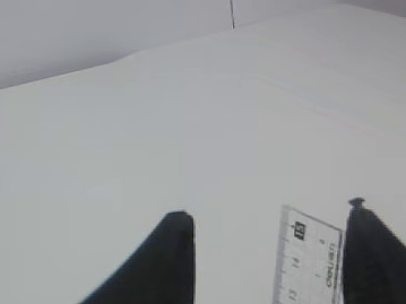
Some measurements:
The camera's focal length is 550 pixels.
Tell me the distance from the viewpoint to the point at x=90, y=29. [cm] 77.7 centimeters
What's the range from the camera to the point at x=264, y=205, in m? 0.436 meters
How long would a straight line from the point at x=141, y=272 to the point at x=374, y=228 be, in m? 0.044 meters
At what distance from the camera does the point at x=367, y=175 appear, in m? 0.454 meters
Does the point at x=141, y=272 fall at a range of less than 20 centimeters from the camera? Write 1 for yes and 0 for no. 1
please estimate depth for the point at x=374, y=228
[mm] 105 millimeters
